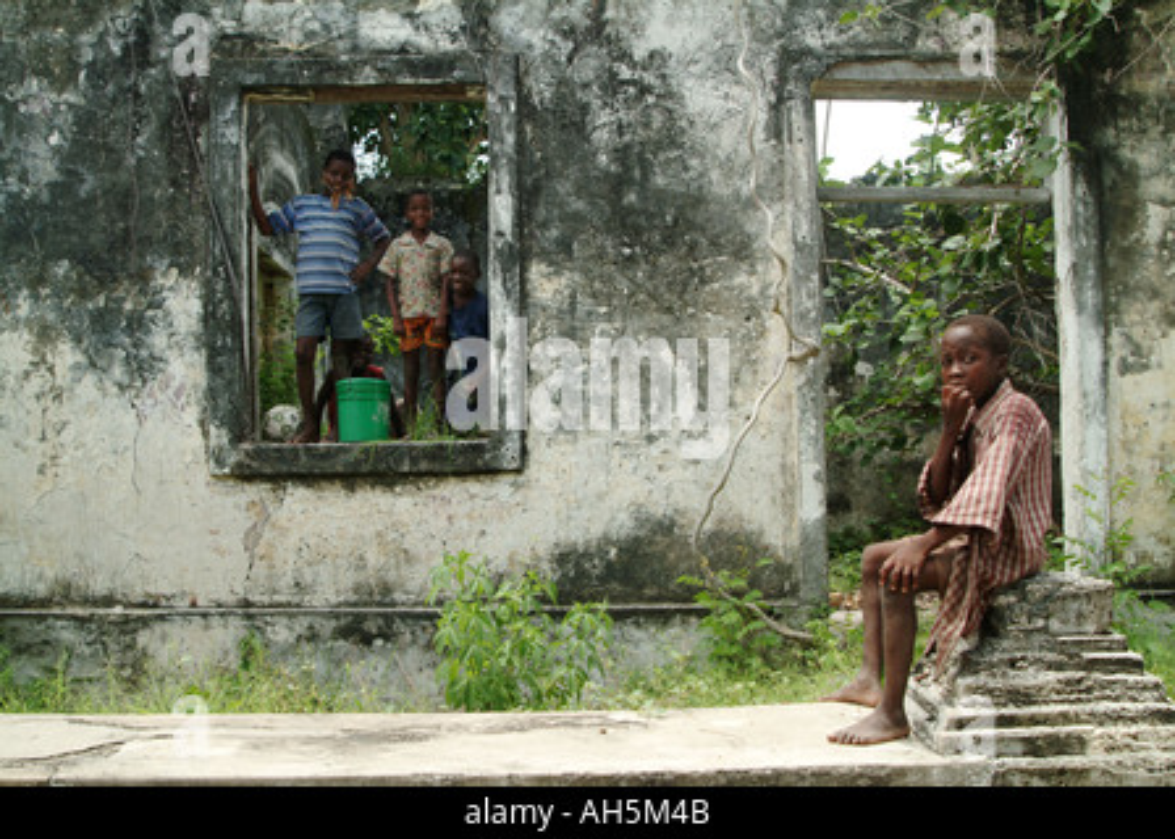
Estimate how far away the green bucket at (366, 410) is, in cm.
608.6
